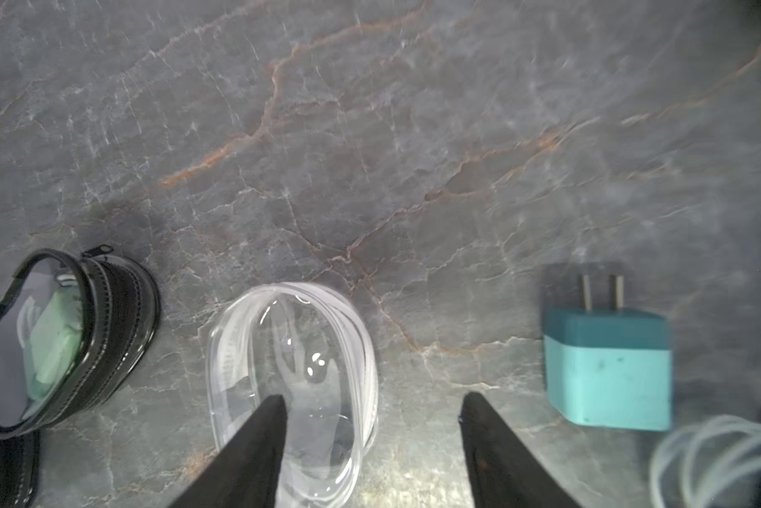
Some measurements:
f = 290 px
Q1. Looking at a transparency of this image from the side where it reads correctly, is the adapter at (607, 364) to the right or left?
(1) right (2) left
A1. 1

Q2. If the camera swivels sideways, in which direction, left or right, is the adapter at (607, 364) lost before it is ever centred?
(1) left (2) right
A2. 1

